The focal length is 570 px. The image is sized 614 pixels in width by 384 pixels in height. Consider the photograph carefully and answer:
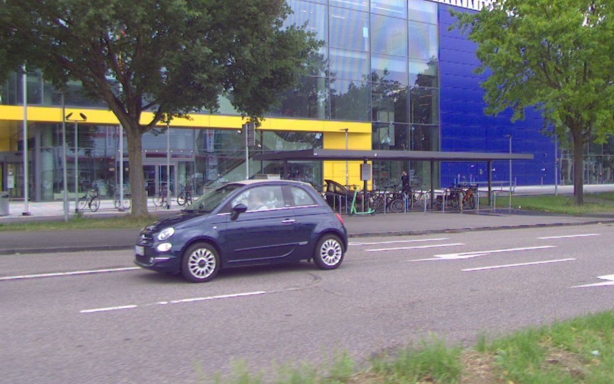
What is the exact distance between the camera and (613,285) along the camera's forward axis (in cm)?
741

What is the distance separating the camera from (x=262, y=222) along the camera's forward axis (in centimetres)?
889

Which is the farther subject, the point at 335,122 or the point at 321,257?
the point at 335,122

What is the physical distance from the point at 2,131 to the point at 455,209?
36.0 meters

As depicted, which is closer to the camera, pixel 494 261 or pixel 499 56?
pixel 494 261

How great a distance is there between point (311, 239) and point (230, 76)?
10810mm

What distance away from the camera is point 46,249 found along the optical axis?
39.3 feet

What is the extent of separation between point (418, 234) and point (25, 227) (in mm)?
10528

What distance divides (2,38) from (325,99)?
41.9 meters

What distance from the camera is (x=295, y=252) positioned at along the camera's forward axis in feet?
30.7

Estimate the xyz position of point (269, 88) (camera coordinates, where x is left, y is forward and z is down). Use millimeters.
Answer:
(1338, 19973, -3540)

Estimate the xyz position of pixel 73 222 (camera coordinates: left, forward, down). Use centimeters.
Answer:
(680, 1626, 84)

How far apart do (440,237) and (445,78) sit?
1426 inches

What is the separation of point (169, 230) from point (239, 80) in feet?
33.7

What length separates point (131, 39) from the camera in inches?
782

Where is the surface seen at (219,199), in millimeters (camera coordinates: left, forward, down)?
(1338, 8595, 113)

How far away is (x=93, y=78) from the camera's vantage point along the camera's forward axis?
1748cm

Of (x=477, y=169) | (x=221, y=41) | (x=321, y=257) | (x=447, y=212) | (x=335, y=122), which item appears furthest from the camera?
(x=477, y=169)

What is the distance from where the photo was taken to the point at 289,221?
913 cm

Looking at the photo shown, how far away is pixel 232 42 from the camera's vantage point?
51.7ft

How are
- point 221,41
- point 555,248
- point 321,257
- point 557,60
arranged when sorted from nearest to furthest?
1. point 321,257
2. point 555,248
3. point 221,41
4. point 557,60

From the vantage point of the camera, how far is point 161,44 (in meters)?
17.5

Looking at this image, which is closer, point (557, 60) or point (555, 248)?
point (555, 248)
